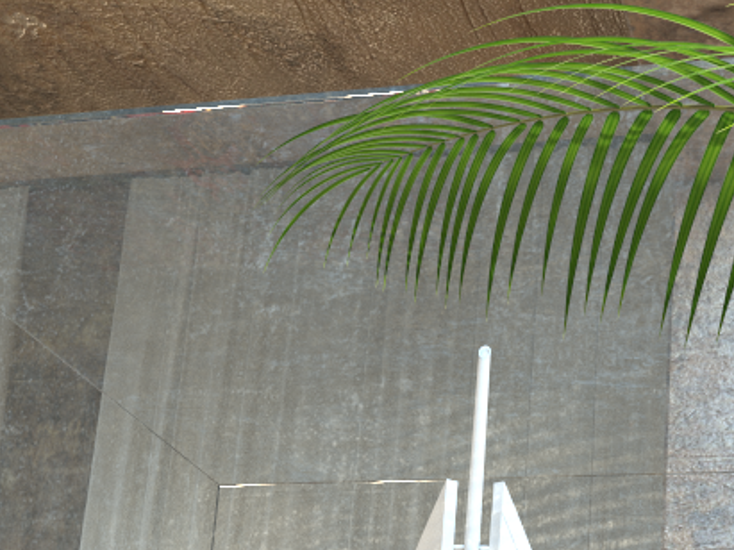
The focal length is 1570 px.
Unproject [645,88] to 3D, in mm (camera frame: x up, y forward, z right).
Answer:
(57, 502, 87)

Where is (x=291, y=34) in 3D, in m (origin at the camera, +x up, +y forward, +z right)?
(0.69, 4.94, -0.21)

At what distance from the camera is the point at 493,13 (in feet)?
15.5

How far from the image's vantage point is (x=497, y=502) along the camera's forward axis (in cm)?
3699

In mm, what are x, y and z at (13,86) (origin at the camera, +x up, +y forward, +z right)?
(569, 5366, -1106)

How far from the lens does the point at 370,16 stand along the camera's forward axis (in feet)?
15.8

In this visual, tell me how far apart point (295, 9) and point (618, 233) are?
433 cm

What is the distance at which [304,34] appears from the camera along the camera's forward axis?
16.2 ft

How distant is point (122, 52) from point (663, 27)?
1.95 metres

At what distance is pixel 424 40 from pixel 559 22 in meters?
0.42

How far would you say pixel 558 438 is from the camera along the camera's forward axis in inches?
2535

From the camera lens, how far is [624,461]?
62.7m

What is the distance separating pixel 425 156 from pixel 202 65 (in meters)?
4.63

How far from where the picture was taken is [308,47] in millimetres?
4985

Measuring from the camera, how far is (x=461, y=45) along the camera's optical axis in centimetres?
488

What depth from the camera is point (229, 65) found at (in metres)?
5.12
